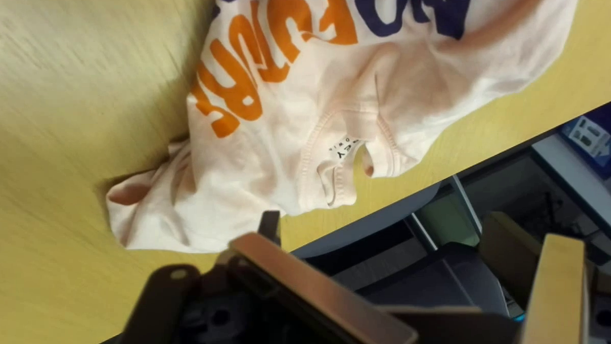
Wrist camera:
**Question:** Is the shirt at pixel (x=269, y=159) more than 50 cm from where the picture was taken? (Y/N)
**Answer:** N

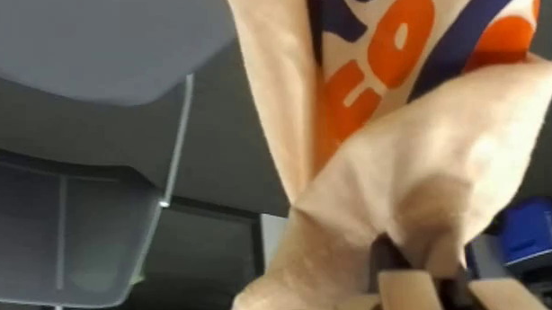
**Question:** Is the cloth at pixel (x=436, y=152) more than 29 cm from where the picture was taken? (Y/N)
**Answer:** N

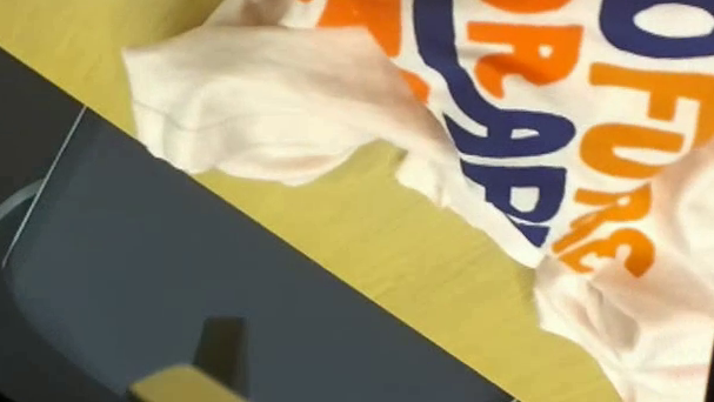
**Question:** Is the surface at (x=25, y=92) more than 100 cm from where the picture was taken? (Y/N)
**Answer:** Y

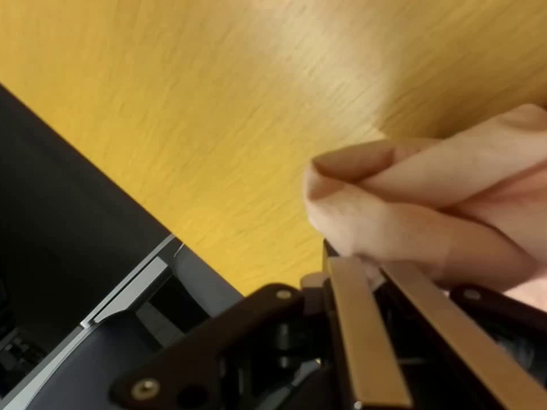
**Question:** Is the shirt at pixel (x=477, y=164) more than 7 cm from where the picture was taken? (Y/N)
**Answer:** Y

